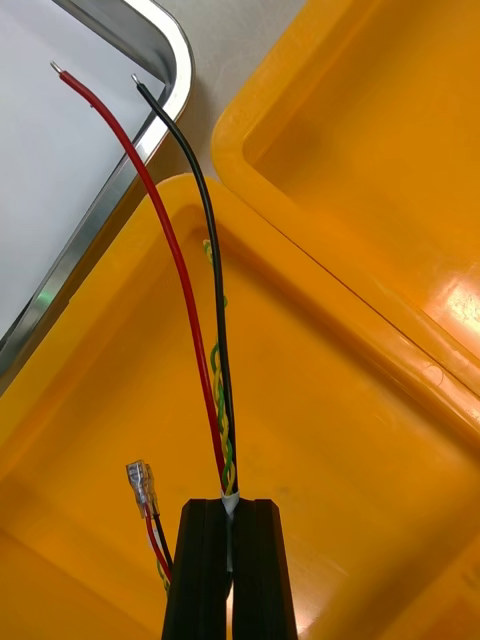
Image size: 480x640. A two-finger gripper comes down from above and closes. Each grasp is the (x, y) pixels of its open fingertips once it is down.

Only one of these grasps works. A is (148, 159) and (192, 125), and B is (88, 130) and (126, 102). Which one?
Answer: B

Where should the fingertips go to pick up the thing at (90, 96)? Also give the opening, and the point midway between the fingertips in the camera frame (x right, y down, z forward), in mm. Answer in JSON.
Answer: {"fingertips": [[91, 132], [123, 99]], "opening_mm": 28, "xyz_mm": [-75, -124, 238]}

